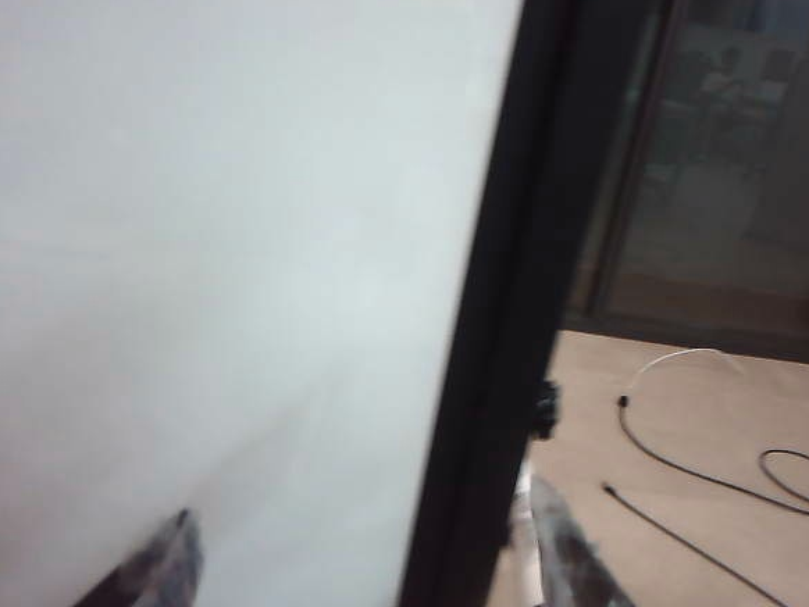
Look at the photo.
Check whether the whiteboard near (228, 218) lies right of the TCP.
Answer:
no
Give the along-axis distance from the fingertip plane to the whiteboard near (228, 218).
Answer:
Estimated 13.9 cm.
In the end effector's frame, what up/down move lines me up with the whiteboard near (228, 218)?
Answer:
The gripper should go 2.0 cm down.
